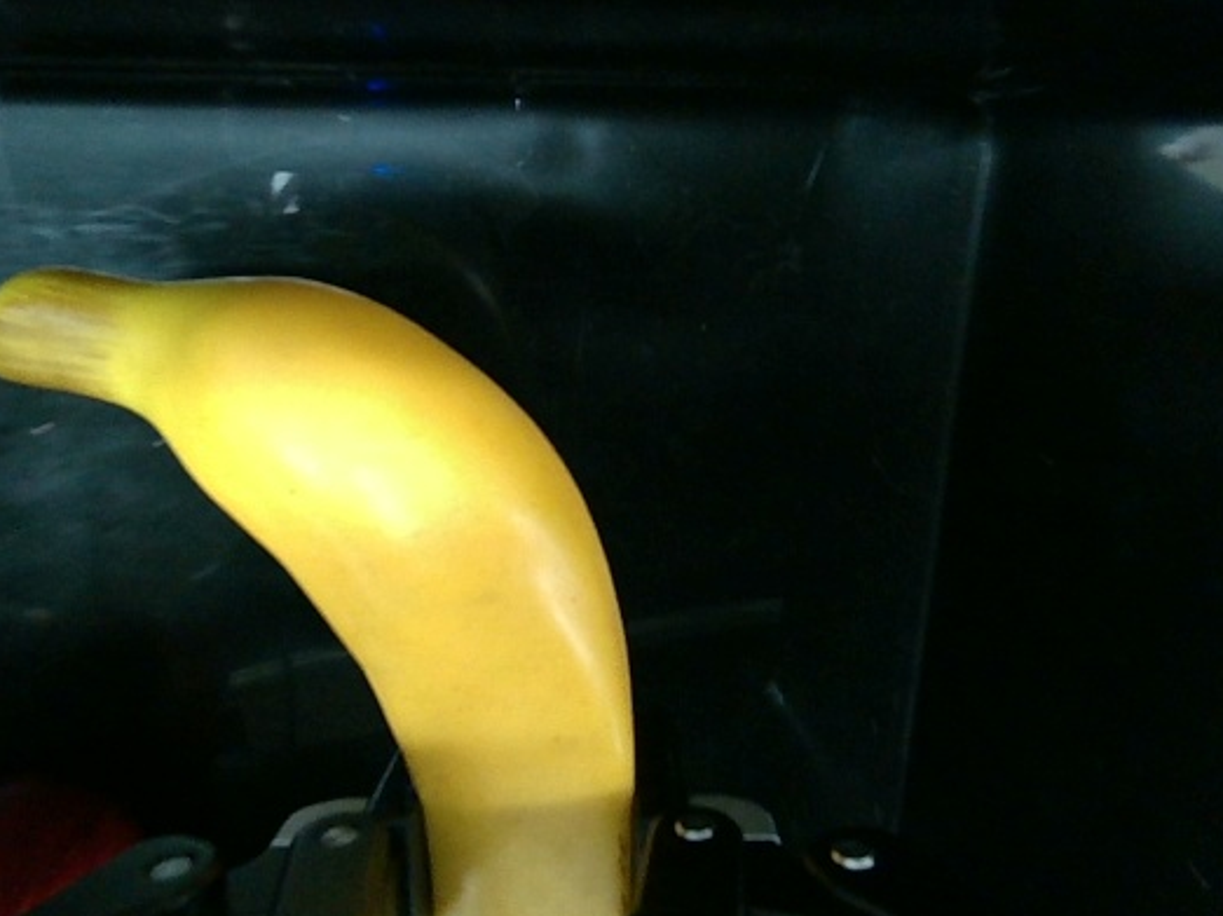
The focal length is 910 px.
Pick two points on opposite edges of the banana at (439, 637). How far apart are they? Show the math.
True size ≈ 10.7 cm
Opposite edges: (177, 283), (627, 892)
Size in the image = √((627 − 177)² + (892 − 283)²) = 757 px
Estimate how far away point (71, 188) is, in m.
0.174
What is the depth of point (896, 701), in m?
0.259
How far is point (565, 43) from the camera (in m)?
0.152
